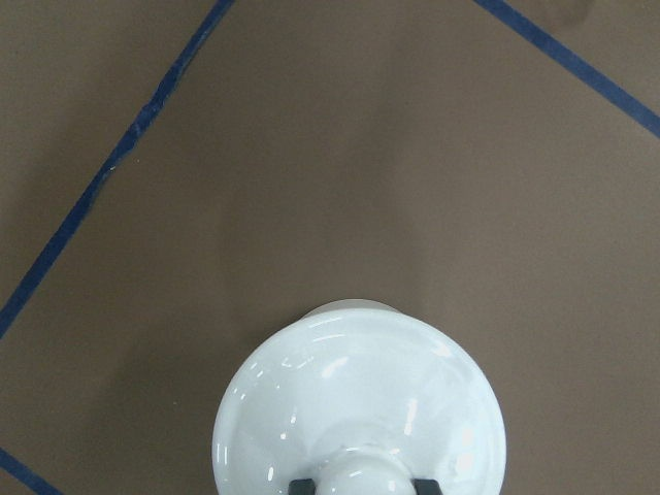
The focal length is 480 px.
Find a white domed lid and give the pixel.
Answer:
(361, 402)

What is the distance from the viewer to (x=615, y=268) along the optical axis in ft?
0.910

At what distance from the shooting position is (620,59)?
0.894 feet

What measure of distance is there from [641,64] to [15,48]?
0.367 metres

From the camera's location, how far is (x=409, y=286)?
0.924 feet

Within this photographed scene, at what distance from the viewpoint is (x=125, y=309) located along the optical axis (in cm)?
28.8

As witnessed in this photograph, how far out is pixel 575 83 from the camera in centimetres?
27.3

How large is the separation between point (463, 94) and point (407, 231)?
8.5 cm

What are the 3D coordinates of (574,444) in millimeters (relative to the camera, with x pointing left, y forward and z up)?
(-145, 284, -116)

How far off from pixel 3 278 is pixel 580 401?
13.89 inches

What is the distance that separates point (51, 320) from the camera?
0.289 metres

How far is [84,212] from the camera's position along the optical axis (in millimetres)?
286

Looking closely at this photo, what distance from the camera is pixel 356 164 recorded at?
280 millimetres

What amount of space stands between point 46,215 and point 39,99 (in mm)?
69

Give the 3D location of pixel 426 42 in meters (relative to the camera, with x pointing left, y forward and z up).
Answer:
(-0.056, 0.276, 0.119)
